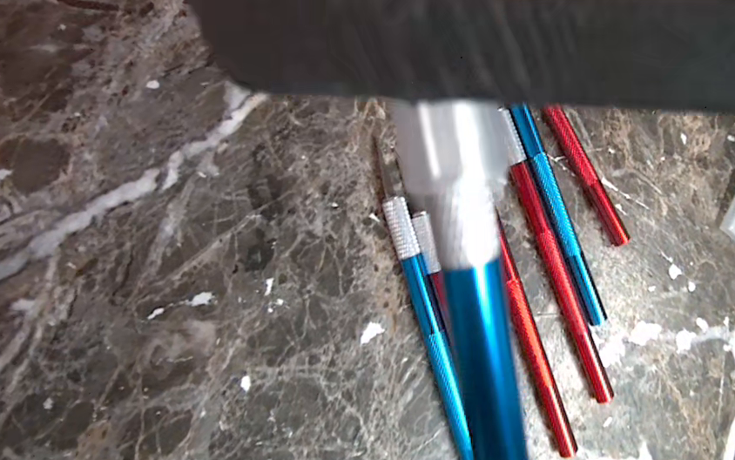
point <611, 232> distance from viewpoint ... 22 cm
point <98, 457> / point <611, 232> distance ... 18 cm
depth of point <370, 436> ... 22 cm
